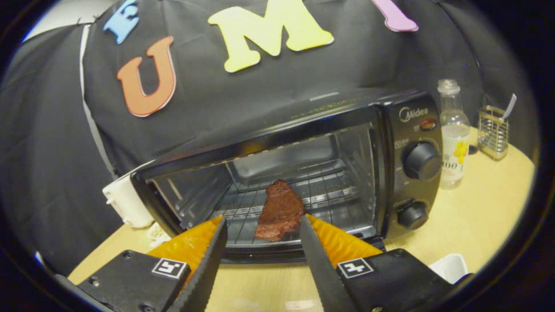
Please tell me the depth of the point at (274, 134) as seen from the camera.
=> 14.7 centimeters
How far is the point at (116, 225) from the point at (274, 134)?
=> 97.3 centimeters
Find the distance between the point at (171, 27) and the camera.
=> 41.3 centimeters
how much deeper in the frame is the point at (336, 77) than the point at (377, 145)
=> 31.3 centimeters
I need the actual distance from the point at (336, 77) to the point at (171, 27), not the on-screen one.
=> 60.0 centimeters
